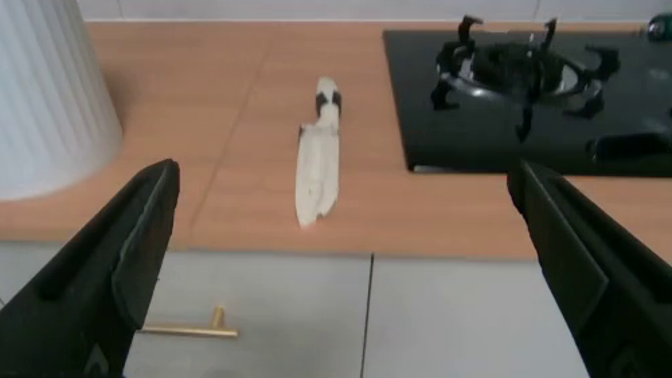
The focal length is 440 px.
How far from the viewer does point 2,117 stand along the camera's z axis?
1.177 feet

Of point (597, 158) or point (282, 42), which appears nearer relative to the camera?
point (597, 158)

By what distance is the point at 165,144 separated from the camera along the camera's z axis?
44.1 centimetres

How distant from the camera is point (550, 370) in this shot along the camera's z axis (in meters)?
0.576

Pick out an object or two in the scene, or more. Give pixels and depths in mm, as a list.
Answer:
- knife (319, 166): 396 mm
- holder (0, 67): 343 mm

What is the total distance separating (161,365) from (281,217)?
0.343m

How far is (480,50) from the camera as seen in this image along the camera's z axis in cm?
59.4

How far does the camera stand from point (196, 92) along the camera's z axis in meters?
0.529

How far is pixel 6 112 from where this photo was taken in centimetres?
35.8

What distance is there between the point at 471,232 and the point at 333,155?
5.48 inches

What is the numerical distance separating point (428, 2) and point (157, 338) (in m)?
0.717

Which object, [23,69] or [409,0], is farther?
[409,0]

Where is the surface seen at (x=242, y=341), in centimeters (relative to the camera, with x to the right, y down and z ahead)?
(-11.2, 18.2, 52.5)

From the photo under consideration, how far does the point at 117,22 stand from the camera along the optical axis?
0.751 metres

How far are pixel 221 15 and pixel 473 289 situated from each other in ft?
2.254

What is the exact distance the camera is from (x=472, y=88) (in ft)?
1.744

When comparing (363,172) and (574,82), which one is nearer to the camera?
(363,172)

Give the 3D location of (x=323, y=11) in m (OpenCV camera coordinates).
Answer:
(-0.024, -0.336, 0.831)
